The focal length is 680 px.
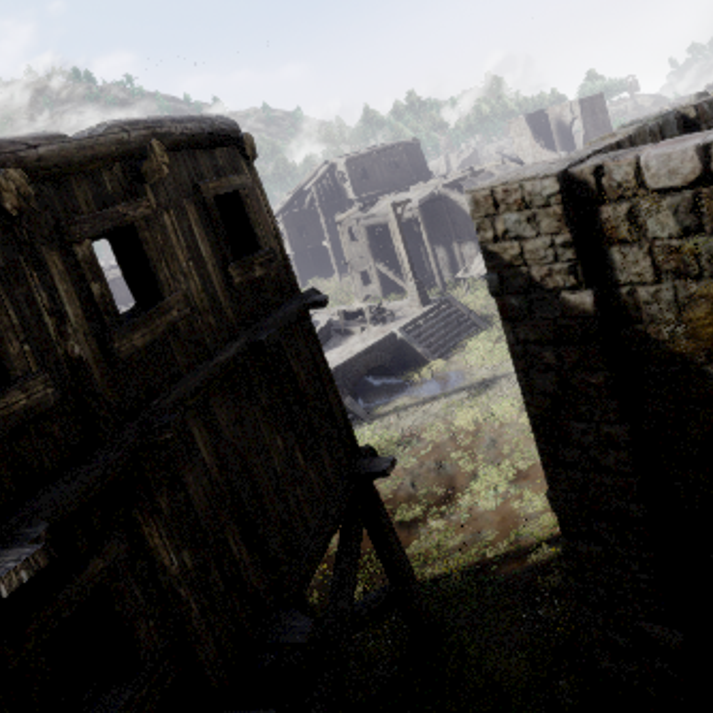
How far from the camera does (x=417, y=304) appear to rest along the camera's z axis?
29848 millimetres

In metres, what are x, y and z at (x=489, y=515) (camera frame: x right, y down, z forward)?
(3.26, 3.73, 17.19)

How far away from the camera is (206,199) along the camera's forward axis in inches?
345

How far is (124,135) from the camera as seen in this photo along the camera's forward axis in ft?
24.8

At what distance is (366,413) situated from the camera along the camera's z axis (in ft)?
79.9

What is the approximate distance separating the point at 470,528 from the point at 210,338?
412 inches

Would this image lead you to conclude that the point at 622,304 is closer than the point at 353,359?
Yes

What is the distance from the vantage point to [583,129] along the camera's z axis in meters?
51.1

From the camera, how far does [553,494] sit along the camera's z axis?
9049 mm

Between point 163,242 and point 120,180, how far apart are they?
0.85 meters

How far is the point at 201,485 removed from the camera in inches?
304

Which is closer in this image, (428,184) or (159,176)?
(159,176)

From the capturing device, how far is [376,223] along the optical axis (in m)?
38.8

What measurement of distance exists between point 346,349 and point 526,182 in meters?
20.3

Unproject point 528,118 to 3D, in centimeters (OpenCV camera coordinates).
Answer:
(1411, -1947, 5287)

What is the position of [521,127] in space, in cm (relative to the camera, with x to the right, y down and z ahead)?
(1369, -1892, 5342)

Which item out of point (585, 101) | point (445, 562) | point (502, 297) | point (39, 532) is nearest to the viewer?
point (39, 532)

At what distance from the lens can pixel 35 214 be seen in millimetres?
6416

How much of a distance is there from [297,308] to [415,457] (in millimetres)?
10843

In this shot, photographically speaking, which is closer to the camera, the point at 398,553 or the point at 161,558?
the point at 161,558

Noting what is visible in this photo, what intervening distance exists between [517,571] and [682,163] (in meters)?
9.99

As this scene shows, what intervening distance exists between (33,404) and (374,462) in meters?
6.09

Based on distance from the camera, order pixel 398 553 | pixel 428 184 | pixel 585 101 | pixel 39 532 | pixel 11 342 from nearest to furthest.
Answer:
pixel 39 532 → pixel 11 342 → pixel 398 553 → pixel 428 184 → pixel 585 101
